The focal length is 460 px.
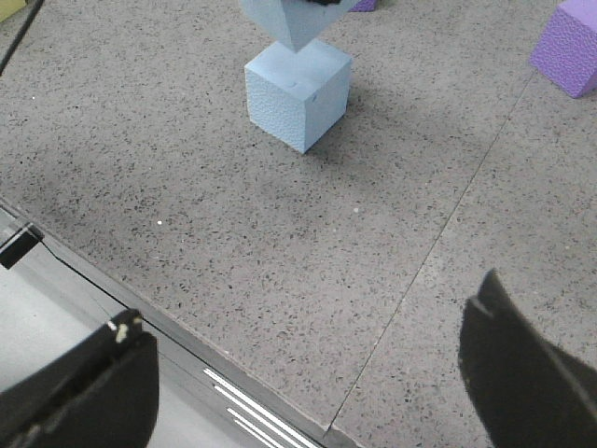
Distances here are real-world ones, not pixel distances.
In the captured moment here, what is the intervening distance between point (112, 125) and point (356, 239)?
229 millimetres

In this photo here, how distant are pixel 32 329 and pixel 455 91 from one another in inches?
43.25

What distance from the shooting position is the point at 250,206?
0.351m

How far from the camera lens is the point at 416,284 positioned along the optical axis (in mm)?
318

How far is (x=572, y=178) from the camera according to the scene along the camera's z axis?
1.215 feet

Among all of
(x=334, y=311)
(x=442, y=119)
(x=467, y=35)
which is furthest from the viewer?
(x=467, y=35)

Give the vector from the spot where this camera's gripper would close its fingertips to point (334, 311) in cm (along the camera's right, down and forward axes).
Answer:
(2.3, 3.3, 19.0)

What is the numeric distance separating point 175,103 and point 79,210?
127mm

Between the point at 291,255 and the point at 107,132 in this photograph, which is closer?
the point at 291,255

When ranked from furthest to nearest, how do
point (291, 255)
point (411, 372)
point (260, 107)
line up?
point (260, 107) → point (291, 255) → point (411, 372)

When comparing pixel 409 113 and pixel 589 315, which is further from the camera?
pixel 409 113

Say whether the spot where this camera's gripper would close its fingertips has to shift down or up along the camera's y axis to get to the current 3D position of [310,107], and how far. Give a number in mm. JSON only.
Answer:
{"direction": "up", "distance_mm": 110}

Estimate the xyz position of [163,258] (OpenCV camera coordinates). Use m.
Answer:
(-0.093, 0.032, 0.326)

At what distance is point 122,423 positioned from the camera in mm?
98

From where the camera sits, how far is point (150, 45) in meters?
0.451

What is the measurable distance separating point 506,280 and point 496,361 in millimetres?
248

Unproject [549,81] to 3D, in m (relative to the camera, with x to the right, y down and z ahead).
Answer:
(0.237, -0.123, 0.432)

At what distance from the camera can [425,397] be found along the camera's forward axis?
278 millimetres

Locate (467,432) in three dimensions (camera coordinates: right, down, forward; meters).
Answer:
(0.100, 0.127, 0.268)

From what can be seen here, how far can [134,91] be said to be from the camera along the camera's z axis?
16.38 inches

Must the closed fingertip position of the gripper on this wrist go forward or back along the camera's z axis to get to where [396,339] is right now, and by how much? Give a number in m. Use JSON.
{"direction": "forward", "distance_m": 0.180}

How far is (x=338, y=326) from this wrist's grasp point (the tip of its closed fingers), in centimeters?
19.0

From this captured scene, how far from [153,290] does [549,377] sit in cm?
27.3

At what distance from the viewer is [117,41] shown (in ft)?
1.486

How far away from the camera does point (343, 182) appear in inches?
14.34

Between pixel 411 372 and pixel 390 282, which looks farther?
pixel 390 282

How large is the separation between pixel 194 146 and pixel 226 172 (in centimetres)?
3.9
